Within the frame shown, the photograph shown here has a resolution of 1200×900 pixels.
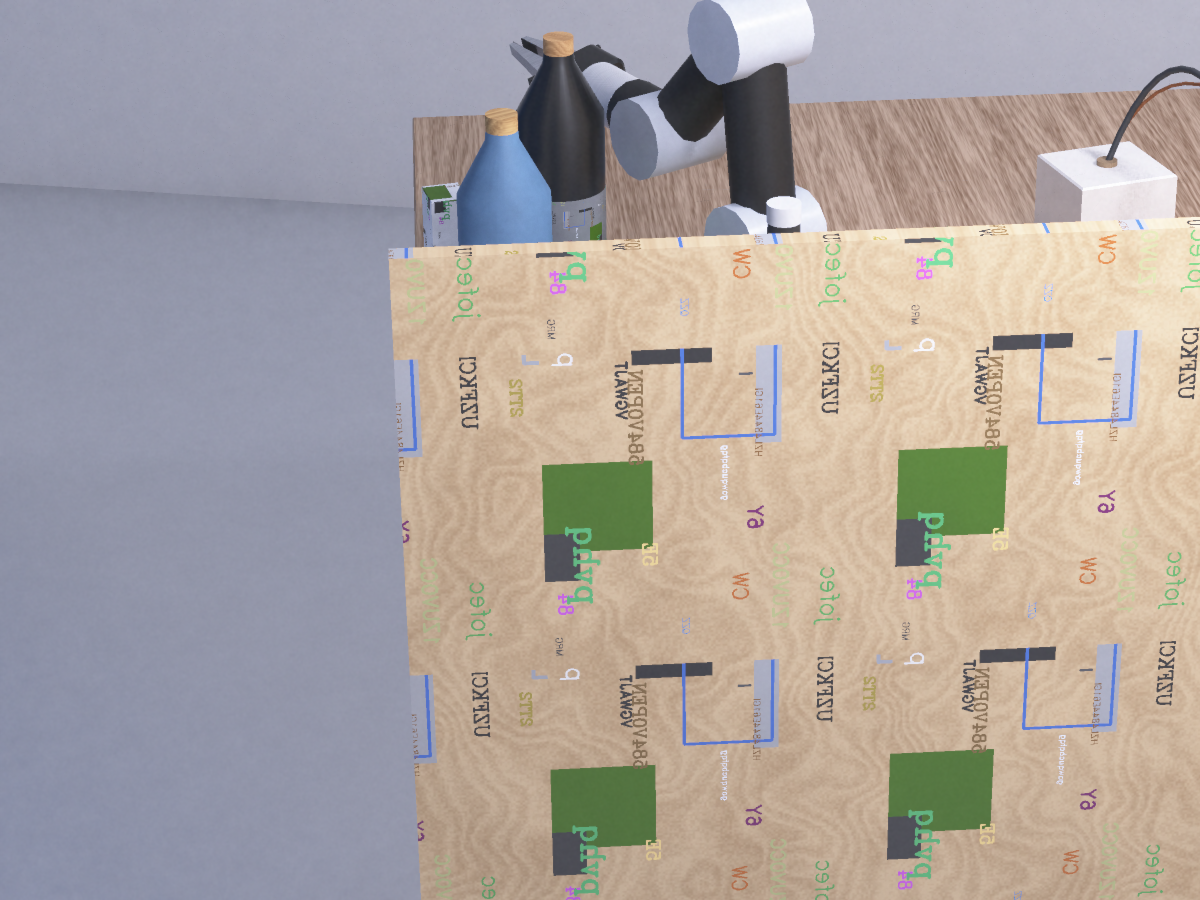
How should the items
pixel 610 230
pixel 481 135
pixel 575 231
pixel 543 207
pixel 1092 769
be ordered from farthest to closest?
pixel 481 135
pixel 610 230
pixel 575 231
pixel 543 207
pixel 1092 769

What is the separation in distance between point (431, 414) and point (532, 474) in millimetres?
93

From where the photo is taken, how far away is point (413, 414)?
7.942 feet

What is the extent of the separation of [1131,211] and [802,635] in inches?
36.83

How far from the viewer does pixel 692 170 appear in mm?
3627

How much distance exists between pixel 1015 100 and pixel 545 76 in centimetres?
89.3

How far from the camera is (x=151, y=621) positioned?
4.251m

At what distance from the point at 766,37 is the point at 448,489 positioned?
0.777 meters

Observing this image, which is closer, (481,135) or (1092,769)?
(1092,769)

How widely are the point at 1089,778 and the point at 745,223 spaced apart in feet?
2.430

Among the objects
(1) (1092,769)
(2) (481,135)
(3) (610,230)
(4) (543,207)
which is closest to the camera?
(1) (1092,769)

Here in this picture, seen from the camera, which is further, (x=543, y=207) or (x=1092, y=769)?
(x=543, y=207)

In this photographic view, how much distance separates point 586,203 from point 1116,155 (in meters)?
0.588

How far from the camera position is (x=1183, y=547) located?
2.514 m

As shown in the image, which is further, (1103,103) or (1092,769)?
(1103,103)

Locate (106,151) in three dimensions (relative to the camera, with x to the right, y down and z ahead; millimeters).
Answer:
(-868, -525, 5602)

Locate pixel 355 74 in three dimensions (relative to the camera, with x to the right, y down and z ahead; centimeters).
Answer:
(-41.8, -64.2, 544.4)

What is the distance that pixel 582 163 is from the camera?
10.261 ft

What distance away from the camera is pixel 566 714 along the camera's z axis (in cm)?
254.8

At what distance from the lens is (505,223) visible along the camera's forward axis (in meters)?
2.923

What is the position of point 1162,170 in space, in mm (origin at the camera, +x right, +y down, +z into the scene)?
(582, -289, 3294)

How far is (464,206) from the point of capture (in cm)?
293.5

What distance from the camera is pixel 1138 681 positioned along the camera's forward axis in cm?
256.7
